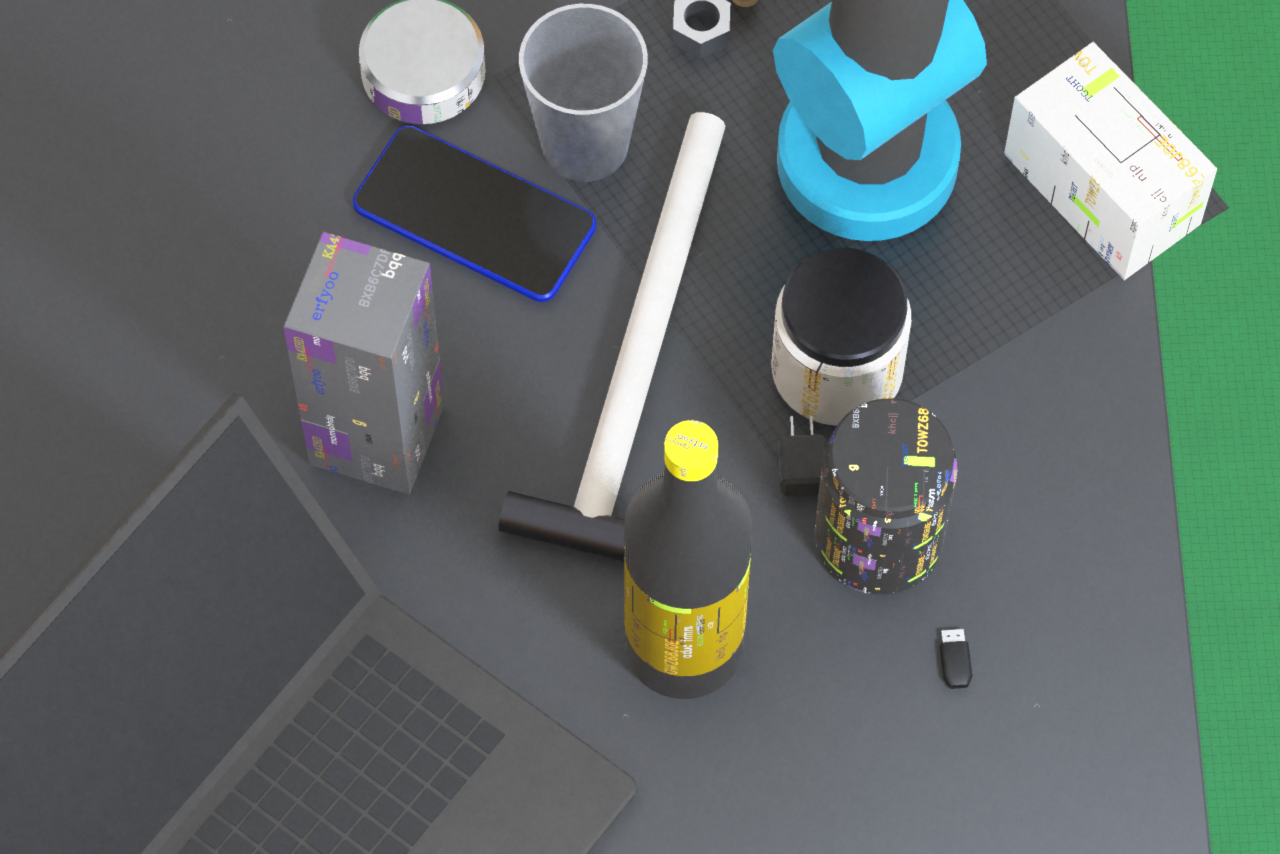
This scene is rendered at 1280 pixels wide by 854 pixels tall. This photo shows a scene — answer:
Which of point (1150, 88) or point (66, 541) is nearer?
point (66, 541)

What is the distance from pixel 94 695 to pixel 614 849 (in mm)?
338

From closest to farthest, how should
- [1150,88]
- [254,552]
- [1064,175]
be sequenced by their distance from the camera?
[254,552]
[1064,175]
[1150,88]

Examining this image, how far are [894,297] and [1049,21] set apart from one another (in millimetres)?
308

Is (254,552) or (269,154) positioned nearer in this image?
(254,552)

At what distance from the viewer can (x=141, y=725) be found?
2218mm

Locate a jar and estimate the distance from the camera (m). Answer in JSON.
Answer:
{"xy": [840, 334], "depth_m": 2.313}

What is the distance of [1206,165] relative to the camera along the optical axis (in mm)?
2389

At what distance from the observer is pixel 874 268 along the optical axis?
2.334 meters

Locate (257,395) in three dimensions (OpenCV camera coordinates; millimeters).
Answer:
(-252, -21, 2404)

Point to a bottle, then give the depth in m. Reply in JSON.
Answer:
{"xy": [686, 570], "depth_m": 2.137}

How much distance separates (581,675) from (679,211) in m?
0.328

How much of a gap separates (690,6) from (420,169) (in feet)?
0.725

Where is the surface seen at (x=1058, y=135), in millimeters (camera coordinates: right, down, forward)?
(275, -191, 2398)

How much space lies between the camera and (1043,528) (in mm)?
2364

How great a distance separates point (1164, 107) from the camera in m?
3.541

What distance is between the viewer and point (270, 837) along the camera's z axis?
2260 mm

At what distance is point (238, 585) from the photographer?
2.242 meters

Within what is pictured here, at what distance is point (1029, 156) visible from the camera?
244.9 cm
